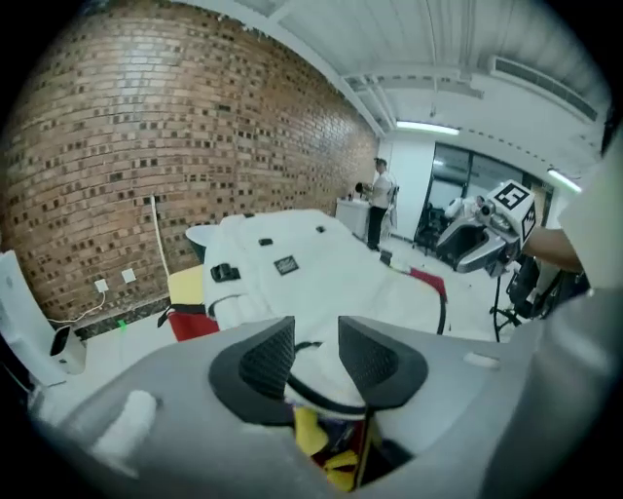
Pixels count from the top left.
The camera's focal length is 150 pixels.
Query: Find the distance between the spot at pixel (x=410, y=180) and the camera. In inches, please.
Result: 120.4 inches
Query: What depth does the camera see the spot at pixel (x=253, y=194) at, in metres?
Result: 1.282 metres
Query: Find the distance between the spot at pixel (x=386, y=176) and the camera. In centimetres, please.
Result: 218.4 centimetres
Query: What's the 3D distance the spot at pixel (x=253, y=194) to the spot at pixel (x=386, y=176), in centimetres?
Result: 210.4 centimetres
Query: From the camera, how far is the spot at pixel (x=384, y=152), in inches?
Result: 126.0 inches
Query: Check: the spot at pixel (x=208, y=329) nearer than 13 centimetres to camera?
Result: no
